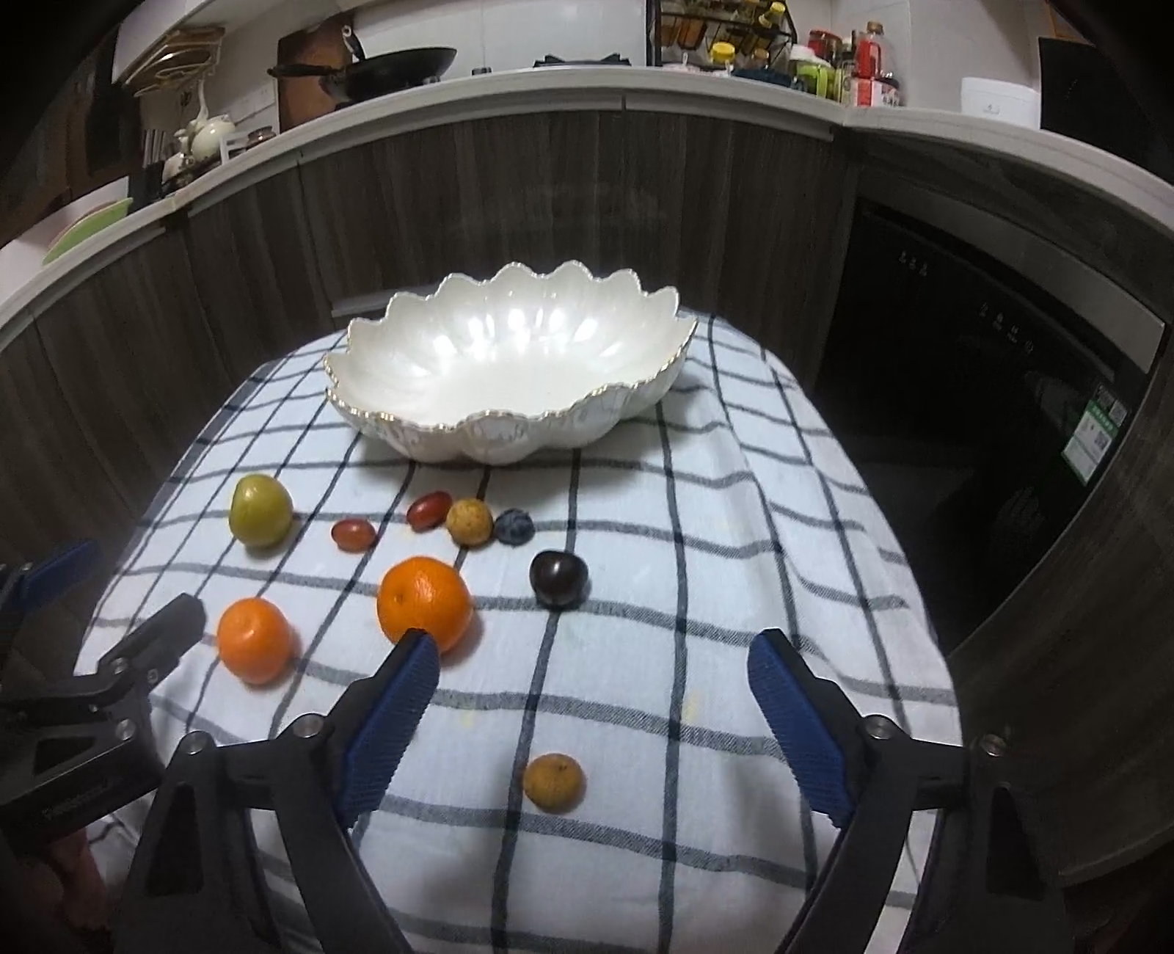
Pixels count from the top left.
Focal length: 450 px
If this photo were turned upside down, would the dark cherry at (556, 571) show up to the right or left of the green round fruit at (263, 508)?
left
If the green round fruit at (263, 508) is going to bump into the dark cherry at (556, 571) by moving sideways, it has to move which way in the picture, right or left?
right
